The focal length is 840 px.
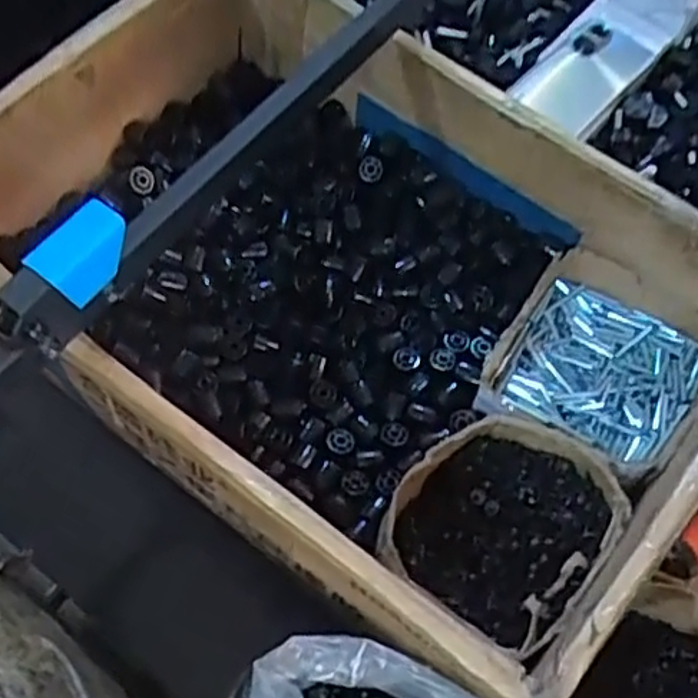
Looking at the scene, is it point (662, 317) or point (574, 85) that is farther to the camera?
point (574, 85)

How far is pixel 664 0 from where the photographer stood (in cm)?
80.0

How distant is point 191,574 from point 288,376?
0.18 meters

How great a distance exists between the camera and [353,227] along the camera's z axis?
70.7 cm

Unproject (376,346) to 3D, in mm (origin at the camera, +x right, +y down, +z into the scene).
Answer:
(22, -2, 682)

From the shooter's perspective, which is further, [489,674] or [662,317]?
[662,317]

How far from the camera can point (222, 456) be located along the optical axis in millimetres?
480

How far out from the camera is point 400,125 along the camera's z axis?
73.1 cm

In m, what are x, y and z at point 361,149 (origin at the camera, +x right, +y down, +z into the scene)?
(0.012, -0.176, 0.746)

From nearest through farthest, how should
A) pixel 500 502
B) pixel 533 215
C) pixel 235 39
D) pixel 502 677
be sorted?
1. pixel 502 677
2. pixel 500 502
3. pixel 533 215
4. pixel 235 39

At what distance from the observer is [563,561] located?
0.58m

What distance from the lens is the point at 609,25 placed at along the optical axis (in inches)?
31.72

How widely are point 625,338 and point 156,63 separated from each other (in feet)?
1.49

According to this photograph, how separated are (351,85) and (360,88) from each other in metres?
0.01

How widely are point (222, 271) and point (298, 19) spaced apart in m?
0.23

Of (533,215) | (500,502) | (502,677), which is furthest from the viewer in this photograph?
(533,215)

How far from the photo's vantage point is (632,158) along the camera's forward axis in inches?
31.39

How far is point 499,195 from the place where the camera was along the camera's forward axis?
694 mm

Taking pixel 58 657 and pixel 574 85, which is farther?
pixel 574 85

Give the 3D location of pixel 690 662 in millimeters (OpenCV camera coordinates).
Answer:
(248, 228, 600)

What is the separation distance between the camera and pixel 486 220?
707 millimetres

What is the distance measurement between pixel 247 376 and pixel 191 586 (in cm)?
18.1

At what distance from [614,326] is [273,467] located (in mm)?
299
